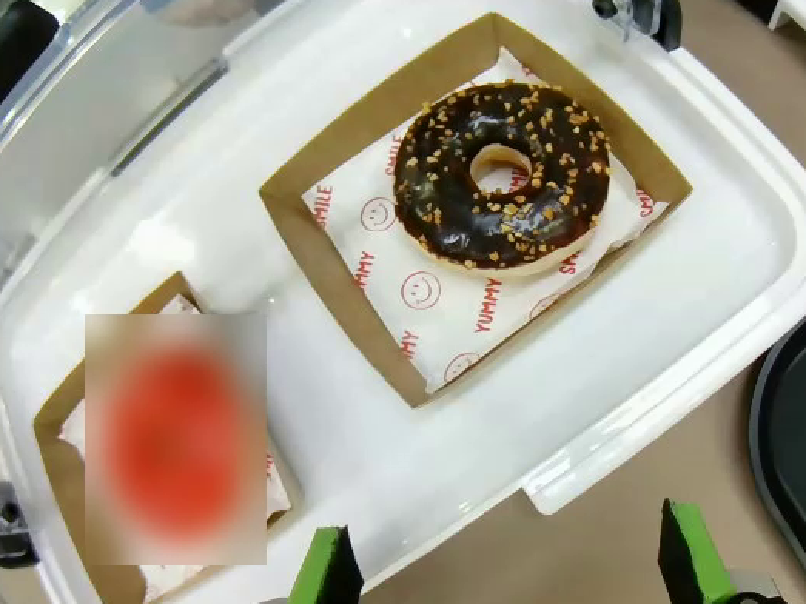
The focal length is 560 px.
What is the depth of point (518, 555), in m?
0.232
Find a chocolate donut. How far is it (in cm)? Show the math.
Location: (526, 125)
Edge pixels: (395, 177), (607, 177)
Apparent size = 607 − 395 = 212 px
Actual size ≈ 8.8 cm
Distance = focal length × actual size ÷ apparent size = 560 × 8.8 ÷ 212 = 23.2 cm
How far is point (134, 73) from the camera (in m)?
0.246
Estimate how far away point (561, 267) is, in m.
0.235
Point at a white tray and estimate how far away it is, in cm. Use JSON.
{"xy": [734, 268], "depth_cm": 22.1}
